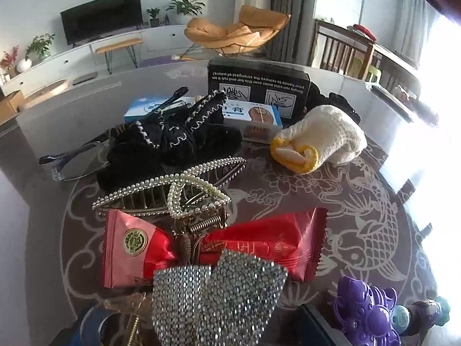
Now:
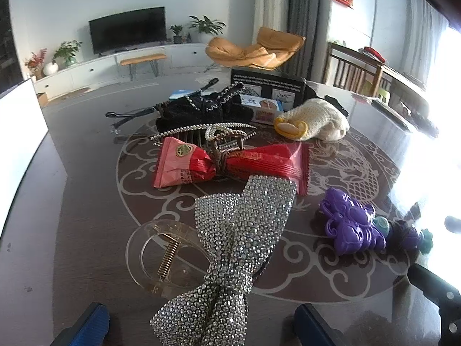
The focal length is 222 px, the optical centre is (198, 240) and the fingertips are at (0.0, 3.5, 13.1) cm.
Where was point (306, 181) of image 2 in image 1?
[316, 262]
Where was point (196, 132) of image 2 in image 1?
[156, 189]
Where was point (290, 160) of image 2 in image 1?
[299, 248]
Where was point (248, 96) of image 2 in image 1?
[233, 102]
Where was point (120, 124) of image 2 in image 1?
[62, 164]
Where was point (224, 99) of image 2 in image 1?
[196, 122]
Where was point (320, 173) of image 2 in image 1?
[332, 230]
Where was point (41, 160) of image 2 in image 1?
out of view
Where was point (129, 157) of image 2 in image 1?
[75, 223]
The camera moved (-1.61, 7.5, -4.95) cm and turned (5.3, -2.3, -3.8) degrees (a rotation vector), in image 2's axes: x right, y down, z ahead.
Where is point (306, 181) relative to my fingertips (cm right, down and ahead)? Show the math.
Match in image 1: (316, 262)
Lens distortion: too large to triangulate
Estimated depth ≈ 15.7 cm
Right of the camera ≈ 8.6 cm
Down from the camera ≈ -4.7 cm
From the fingertips = (right, down, depth) - fingertips = (8.6, -4.7, 15.7) - (0.0, 3.5, 13.1) = (8.6, -8.2, 2.6) cm
Would closing now pinch that exact spot? no
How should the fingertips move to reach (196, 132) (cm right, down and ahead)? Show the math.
Match in image 1: (156, 189)
Lens distortion: too large to triangulate
Estimated depth ≈ 17.6 cm
Right of the camera ≈ -0.2 cm
Down from the camera ≈ -9.4 cm
From the fingertips = (right, down, depth) - fingertips = (-0.2, -9.4, 17.6) - (0.0, 3.5, 13.1) = (-0.2, -12.9, 4.5) cm
Would closing now pinch that exact spot? no
